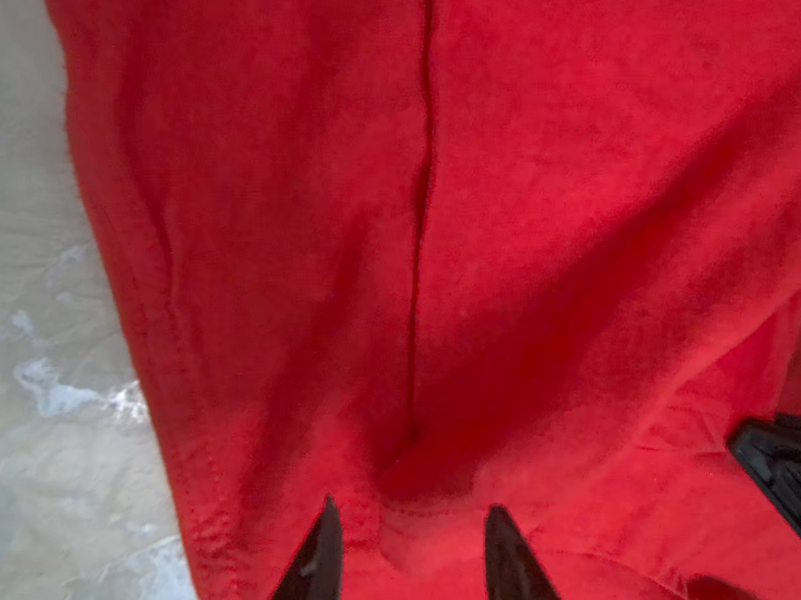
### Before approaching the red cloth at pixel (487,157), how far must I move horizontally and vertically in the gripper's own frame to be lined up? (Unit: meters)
right by 0.02, up by 0.06

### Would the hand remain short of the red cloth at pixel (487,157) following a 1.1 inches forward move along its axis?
yep

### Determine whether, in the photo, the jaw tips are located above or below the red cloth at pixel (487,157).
below

